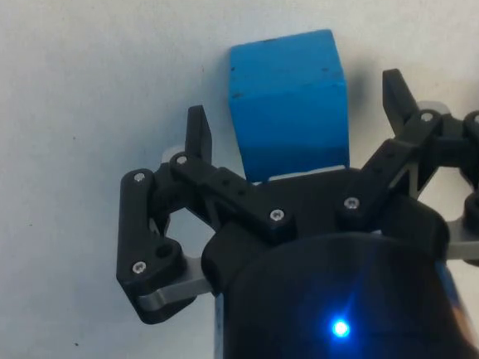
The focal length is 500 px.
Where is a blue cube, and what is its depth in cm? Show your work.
Pixel: (287, 81)
Edge pixels: (232, 116), (346, 95)
Size in the image = √((346 - 232)² + (116 - 95)²) = 116 px
Real size ≈ 4.9 cm
Distance = focal length × real size / size in the image = 500 × 4.9 / 116 = 21.1 cm
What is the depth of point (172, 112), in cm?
28.0
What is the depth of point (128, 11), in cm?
24.3
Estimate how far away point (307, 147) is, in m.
0.23
